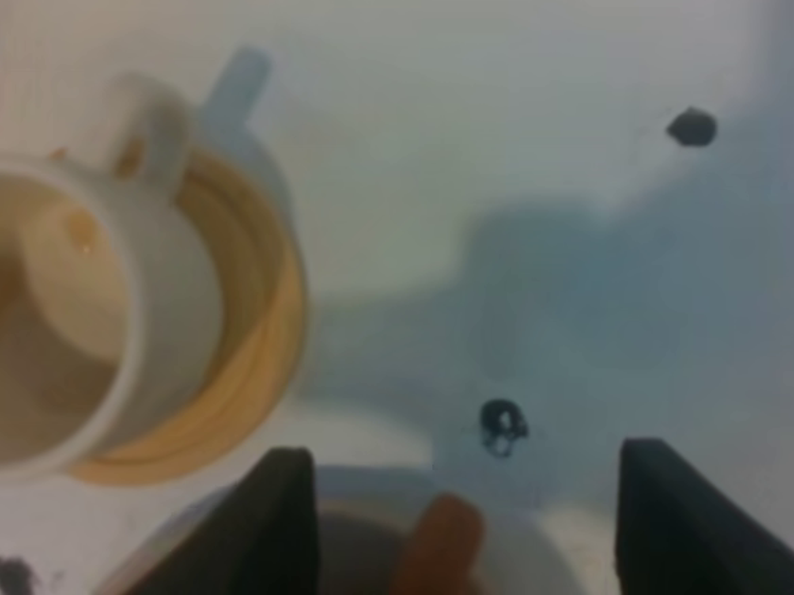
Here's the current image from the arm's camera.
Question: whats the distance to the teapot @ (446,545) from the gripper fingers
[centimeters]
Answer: Looks like 4.7 cm.

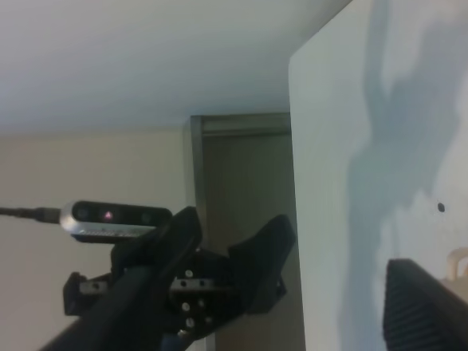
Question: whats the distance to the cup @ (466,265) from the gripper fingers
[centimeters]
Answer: Looks like 21.9 cm.

